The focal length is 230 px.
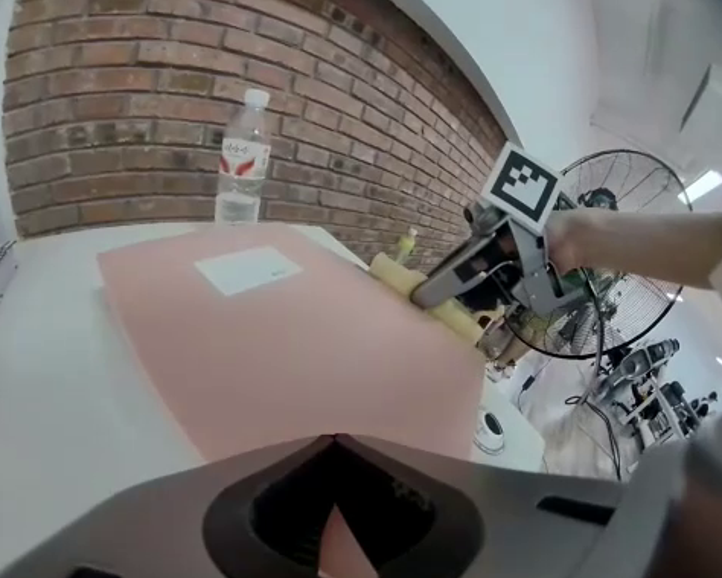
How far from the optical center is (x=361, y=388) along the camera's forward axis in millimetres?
137

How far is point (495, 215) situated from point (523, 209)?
0.088ft

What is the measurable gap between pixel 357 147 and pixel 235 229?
0.636 m

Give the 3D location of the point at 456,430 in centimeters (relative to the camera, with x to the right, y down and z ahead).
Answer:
(7.0, 9.6, 13.8)

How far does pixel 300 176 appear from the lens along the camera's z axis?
2.160ft

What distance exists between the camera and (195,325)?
12.6cm

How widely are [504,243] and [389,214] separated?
85.2 cm

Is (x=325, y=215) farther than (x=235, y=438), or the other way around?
(x=325, y=215)

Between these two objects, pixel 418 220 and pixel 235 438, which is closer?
pixel 235 438

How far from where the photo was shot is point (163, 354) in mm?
100

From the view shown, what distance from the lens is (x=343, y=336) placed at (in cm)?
16.4

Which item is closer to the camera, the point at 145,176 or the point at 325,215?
the point at 145,176

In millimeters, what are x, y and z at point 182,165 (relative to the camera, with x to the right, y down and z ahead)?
(-407, -311, 427)

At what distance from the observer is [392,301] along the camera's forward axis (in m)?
0.242

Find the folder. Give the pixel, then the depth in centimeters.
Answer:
(290, 343), 14.1 centimeters

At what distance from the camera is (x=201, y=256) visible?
180 mm

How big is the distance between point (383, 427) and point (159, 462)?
146 mm

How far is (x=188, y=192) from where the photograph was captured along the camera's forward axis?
0.470 meters
